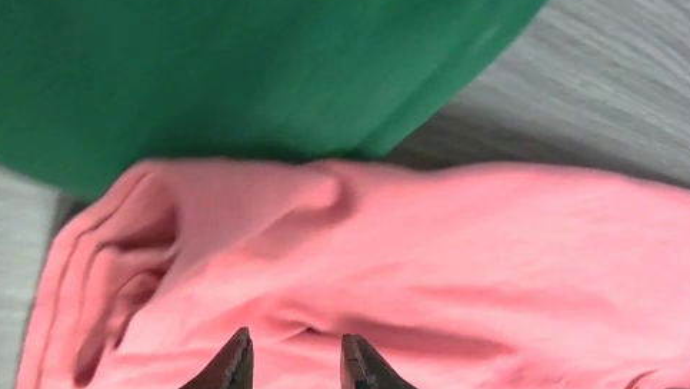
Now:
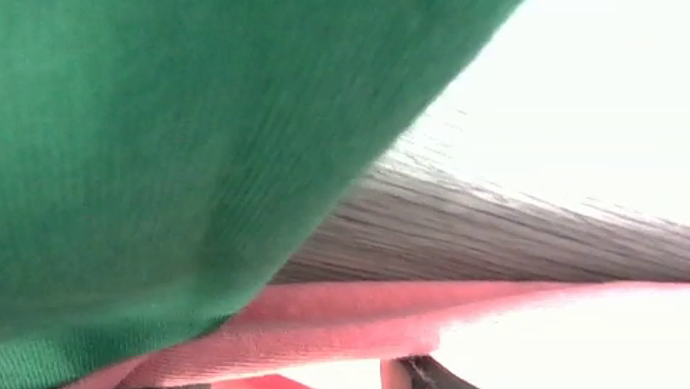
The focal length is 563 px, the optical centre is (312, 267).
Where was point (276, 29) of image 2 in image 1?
out of view
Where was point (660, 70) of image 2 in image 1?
out of view
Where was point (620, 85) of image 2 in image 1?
out of view
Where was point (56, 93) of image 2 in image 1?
out of view
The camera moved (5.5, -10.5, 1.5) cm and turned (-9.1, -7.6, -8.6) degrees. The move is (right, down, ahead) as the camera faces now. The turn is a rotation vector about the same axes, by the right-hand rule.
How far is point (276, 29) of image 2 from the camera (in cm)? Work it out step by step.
In image 1: out of view, so can't triangulate
Estimated depth ≈ 8.3 cm
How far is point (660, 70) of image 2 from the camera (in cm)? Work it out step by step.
In image 1: out of view, so can't triangulate
Estimated depth ≈ 10.4 cm
